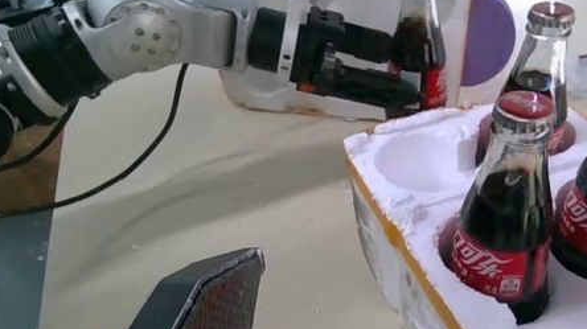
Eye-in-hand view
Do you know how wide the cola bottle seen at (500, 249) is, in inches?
1.7 inches, roughly.
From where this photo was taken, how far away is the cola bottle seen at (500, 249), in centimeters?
That's 26.2 centimeters.
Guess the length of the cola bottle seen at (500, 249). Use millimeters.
Estimated 106 millimeters.
